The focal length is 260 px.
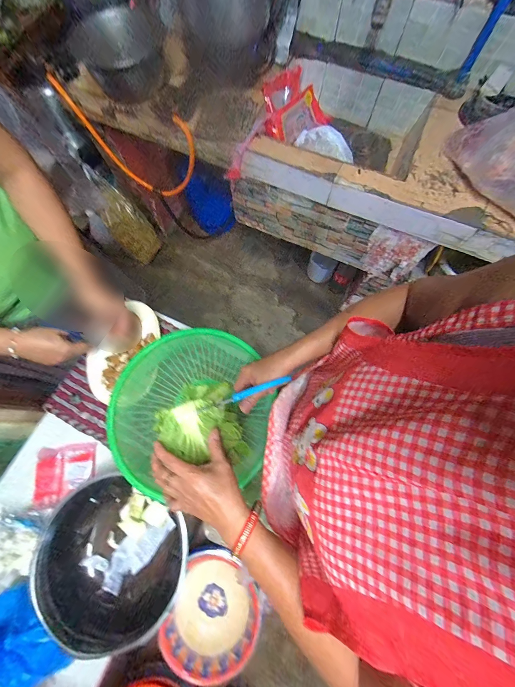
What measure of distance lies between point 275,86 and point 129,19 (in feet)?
1.700

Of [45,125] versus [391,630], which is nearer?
[391,630]

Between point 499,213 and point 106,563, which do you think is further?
point 499,213

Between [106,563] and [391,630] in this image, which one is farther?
[106,563]

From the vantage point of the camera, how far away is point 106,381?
641mm

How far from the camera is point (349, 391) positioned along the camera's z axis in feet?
0.871

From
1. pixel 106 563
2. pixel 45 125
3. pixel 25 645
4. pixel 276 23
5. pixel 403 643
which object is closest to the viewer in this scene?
pixel 403 643

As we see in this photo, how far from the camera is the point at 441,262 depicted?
864 millimetres

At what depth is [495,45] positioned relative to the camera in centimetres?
71.5

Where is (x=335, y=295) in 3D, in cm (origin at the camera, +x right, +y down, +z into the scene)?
(42.8, -26.4, 143.0)

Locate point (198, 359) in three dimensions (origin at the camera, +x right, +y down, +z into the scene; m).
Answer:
(-0.149, 0.042, 0.660)

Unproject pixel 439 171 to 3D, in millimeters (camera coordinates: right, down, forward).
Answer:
(520, -490, 741)

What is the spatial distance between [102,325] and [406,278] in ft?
3.395

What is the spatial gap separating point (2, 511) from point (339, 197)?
3.814 ft

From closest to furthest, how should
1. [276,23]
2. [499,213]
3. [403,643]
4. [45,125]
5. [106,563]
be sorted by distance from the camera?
[403,643] → [106,563] → [499,213] → [276,23] → [45,125]

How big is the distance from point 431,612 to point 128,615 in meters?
0.637

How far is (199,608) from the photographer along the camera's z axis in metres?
0.717

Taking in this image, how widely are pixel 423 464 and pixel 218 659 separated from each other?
0.906m

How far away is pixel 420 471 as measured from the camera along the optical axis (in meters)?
0.166

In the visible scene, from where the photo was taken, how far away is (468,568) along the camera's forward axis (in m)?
0.149

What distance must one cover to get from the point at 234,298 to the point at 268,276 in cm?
25.9

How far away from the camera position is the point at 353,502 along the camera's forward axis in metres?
0.217

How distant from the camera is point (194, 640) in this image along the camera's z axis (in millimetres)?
675
